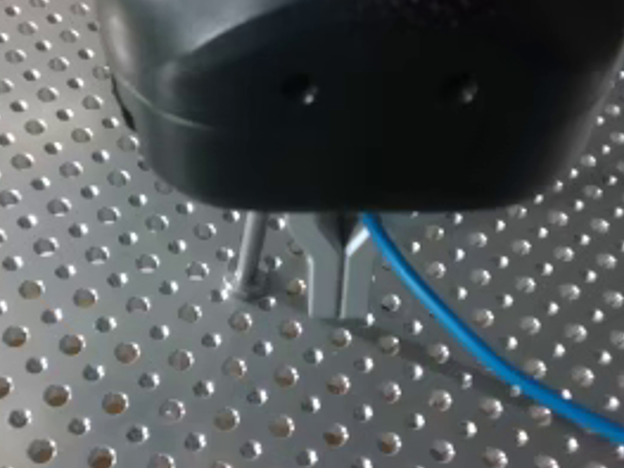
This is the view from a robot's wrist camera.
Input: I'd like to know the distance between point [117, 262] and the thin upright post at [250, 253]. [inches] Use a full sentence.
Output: The estimated distance from the thin upright post at [250, 253] to point [117, 262] is 2 inches.
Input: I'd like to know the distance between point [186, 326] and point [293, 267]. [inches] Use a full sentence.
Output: The estimated distance from point [293, 267] to point [186, 326] is 2 inches.
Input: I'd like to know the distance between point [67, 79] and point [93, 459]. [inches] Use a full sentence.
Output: The estimated distance from point [93, 459] to point [67, 79] is 7 inches.
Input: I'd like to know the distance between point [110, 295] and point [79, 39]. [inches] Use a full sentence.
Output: The estimated distance from point [79, 39] to point [110, 295] is 6 inches.
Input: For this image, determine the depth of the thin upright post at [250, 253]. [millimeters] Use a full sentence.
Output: The distance between the lens and the thin upright post at [250, 253] is 269 millimeters.
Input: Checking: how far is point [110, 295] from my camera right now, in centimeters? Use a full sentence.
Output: The range from the camera to point [110, 295] is 28 centimeters.
